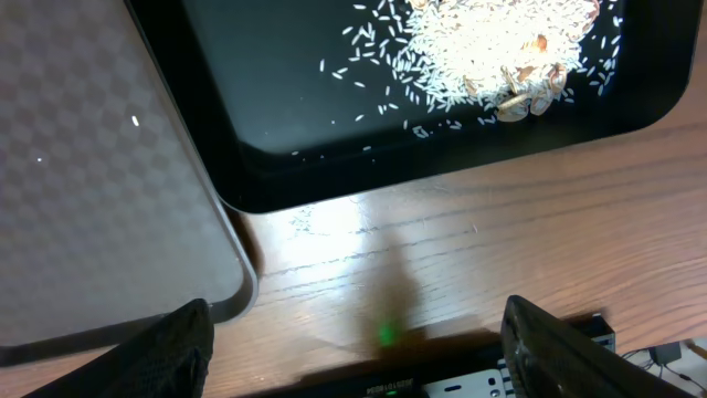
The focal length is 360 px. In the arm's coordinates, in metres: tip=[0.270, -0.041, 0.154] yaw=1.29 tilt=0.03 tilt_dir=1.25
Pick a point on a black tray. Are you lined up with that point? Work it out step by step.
Black tray: pixel (239, 50)
Going straight down, the gripper lands at: (344, 146)
Error right in the image ≈ -0.064 m
Error up in the image ≈ 0.062 m
Image right, in the arm's axes = (cos(yaw), sin(yaw)) = (cos(1.29), sin(1.29)) = (0.277, 0.961)
Image up, in the arm's axes = (-sin(yaw), cos(yaw)) = (-0.961, 0.277)
Move = error right · image right + error up · image up = -0.064 · (0.277, 0.961) + 0.062 · (-0.961, 0.277) = (-0.077, -0.044) m
Target = tip + move = (0.270, -0.041) + (-0.077, -0.044) = (0.193, -0.085) m
Length of the move = √((-0.077)² + (-0.044)²) = 0.089 m
Lined up (within 0.02 m)? 0.089 ≥ 0.02, so no
